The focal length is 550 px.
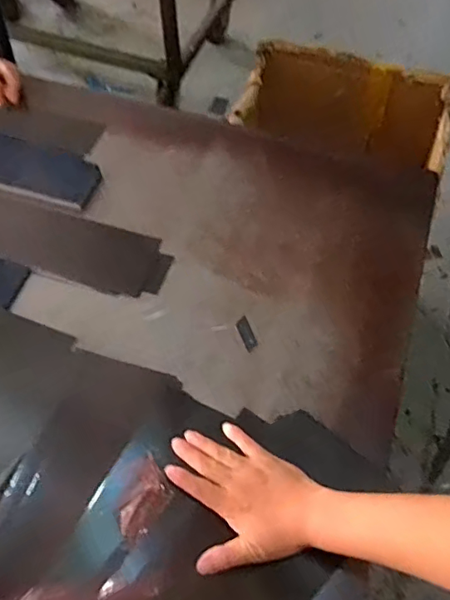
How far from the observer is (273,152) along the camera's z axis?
2.668ft

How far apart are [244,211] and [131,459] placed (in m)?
0.372

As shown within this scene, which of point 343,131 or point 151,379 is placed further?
point 343,131

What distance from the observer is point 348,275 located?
2.313ft

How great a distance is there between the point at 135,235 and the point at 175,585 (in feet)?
1.417

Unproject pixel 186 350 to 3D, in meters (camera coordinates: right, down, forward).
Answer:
(-0.044, 0.060, 0.644)

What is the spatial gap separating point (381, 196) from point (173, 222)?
28.7 centimetres

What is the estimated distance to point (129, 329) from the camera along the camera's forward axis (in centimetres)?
66.0

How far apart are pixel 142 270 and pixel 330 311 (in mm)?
245

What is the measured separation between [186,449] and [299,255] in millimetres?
297

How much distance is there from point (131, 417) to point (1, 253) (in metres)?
0.293

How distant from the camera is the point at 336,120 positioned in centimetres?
124.9

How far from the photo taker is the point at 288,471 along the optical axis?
54.1cm

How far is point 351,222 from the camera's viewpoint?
742 millimetres

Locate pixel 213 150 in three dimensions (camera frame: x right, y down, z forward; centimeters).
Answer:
(-1.6, -21.5, 80.7)

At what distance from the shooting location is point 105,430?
1.924ft

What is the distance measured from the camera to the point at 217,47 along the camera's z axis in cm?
238.6

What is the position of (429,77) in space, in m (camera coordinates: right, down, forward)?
(0.432, -0.466, 1.168)

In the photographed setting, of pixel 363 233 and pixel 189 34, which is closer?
pixel 363 233

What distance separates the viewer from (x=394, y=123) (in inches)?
48.06

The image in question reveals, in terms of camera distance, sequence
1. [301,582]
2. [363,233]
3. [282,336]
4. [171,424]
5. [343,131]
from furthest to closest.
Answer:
1. [343,131]
2. [363,233]
3. [282,336]
4. [171,424]
5. [301,582]

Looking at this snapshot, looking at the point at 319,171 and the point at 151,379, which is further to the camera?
the point at 319,171

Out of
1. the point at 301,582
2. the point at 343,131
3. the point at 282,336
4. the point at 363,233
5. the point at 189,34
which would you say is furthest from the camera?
the point at 189,34
